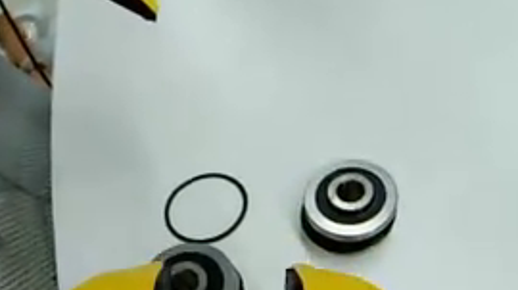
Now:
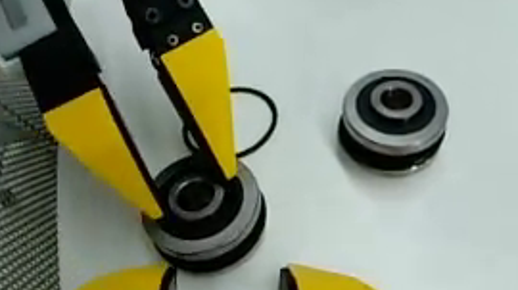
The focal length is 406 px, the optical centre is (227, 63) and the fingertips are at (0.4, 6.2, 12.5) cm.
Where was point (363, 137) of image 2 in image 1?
[321, 228]
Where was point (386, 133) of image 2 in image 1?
[342, 223]
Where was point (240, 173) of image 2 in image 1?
[217, 258]
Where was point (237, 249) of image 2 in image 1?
out of view
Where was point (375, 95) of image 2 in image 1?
[331, 188]
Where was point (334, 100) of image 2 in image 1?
[298, 184]
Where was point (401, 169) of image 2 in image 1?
[359, 250]
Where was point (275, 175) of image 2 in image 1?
[248, 257]
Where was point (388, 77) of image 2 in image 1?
[343, 169]
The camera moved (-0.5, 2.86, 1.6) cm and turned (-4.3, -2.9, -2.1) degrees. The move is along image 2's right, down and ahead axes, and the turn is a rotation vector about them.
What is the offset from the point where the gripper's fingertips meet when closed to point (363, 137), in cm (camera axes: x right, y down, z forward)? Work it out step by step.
Same point in image 1: (321, 228)
Lens distortion: too large to triangulate
Depth ≈ 13.6 cm
Right of the camera ≈ 4.8 cm
Down from the camera ≈ 2.6 cm
Offset = (right, down, depth) - fingertips = (4.8, 2.6, 13.6) - (0.4, 6.2, 12.5) = (4.4, -3.6, 1.1) cm
Between the fingers? no
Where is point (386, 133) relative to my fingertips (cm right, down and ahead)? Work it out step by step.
Same point in image 1: (342, 223)
Lens distortion: too large to triangulate
Depth ≈ 13.3 cm
Right of the camera ≈ 5.6 cm
Down from the camera ≈ 2.4 cm
Offset = (right, down, depth) - fingertips = (5.6, 2.4, 13.3) - (0.4, 6.2, 12.5) = (5.2, -3.8, 0.8) cm
Between the fingers? no
